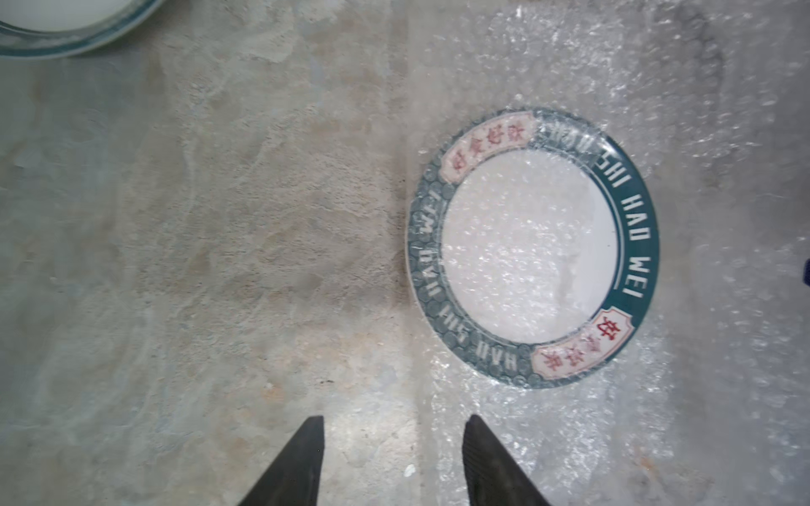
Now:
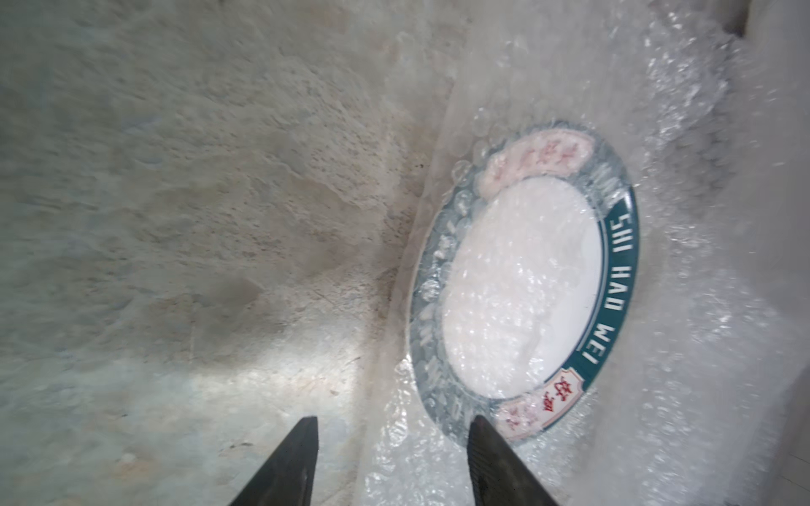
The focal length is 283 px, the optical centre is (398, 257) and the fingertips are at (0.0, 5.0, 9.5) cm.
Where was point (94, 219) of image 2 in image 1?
[244, 257]
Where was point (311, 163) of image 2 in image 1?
[335, 201]
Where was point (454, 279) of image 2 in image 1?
[450, 244]
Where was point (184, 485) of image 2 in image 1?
[299, 407]
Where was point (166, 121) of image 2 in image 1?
[267, 204]
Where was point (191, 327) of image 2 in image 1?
[290, 305]
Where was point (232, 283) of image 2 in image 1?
[306, 277]
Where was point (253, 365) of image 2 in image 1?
[325, 326]
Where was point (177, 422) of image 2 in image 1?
[290, 364]
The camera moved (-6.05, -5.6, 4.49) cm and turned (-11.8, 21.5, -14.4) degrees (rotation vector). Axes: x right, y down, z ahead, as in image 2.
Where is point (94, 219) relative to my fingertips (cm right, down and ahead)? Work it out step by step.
Same point in image 1: (244, 257)
Lens distortion: small
Corrected for the turn = (244, 257) rotated by (11.8, -21.5, 14.4) degrees = (65, 114)
Shift in y = 114 - 219 = -105 px
Pixels from centre = 114 - 257 = -143 px
Depth = (focal length × move down - pixels from centre × move ahead) / shift = (283 × (-5.6) - (-143) × 4.49) / (-105) = (-1584.8 - (-642.07)) / (-105) = -942.73 / (-105) = 9.0 cm
Right of the camera = (x - centre x) × depth / focal length = (94 - 398) × 9.0 / 283 = -9.7 cm
Down from the camera = (y - centre y) × depth / focal length = (219 - 257) × 9.0 / 283 = -1.2 cm
Offset = (right, down, depth) - fingertips = (-9.7, -1.2, 9.0) - (0.0, 5.0, 9.5) = (-9.7, -6.2, -0.5) cm
Is that point where the fingertips would close? no
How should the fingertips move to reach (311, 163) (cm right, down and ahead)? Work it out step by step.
Same point in image 1: (335, 201)
Lens distortion: small
Corrected for the turn = (335, 201) rotated by (11.8, -21.5, 14.4) degrees = (227, 87)
Shift in x = 227 - 311 = -84 px
Pixels from centre = 227 - 398 = -171 px
Depth = (focal length × move right - pixels from centre × move ahead) / shift = (283 × (-6.05) - (-171) × 4.49) / (-84) = (-1712.15 - (-767.79)) / (-84) = -944.36 / (-84) = 11.2 cm
Right of the camera ≈ -3.4 cm
Down from the camera ≈ -3.5 cm
Offset = (right, down, depth) - fingertips = (-3.4, -3.5, 11.2) - (0.0, 5.0, 9.5) = (-3.4, -8.5, 1.7) cm
Is that point where the fingertips would close? no
